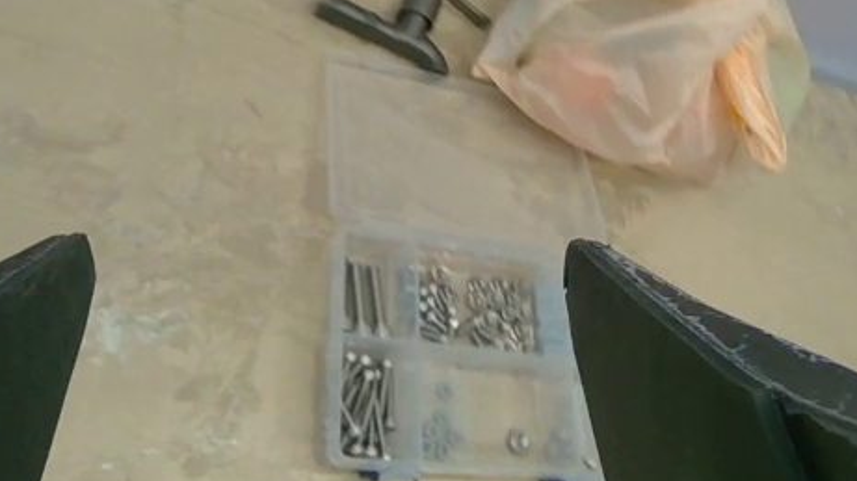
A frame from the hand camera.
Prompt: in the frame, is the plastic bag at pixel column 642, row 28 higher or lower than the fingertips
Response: higher

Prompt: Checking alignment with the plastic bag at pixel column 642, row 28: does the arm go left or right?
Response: right

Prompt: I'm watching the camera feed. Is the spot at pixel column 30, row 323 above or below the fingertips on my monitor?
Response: below

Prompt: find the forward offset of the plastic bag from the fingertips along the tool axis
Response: 12.8 in

